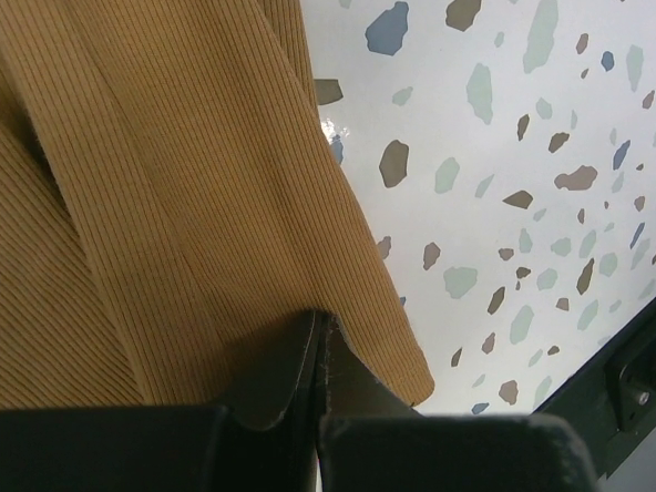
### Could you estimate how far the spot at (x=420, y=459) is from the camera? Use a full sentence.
In camera coordinates, the spot at (x=420, y=459) has a depth of 3.1 cm.

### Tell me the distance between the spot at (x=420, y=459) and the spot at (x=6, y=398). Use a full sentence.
Going straight from the spot at (x=420, y=459) to the spot at (x=6, y=398) covers 11.9 cm.

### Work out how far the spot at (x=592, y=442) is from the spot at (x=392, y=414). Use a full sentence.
In the real scene, the spot at (x=592, y=442) and the spot at (x=392, y=414) are separated by 28.8 cm, point to point.

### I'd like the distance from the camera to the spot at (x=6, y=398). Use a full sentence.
From the lens, the spot at (x=6, y=398) is about 10.9 cm away.

